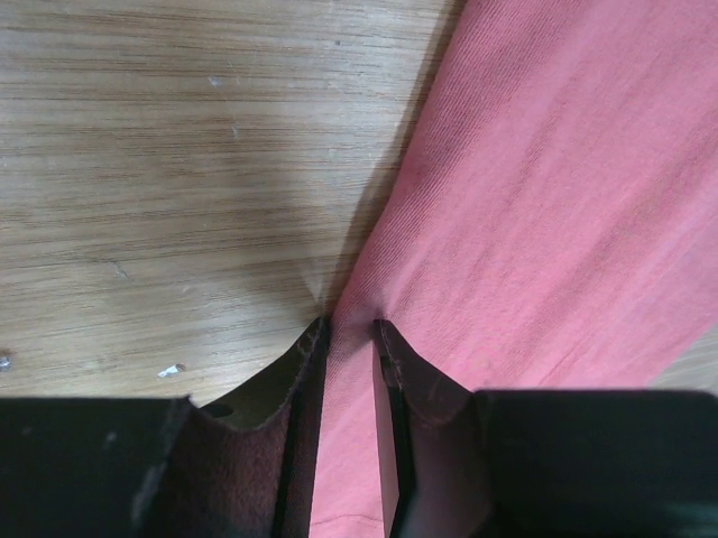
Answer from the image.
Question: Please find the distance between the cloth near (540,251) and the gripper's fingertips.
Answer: 73 mm

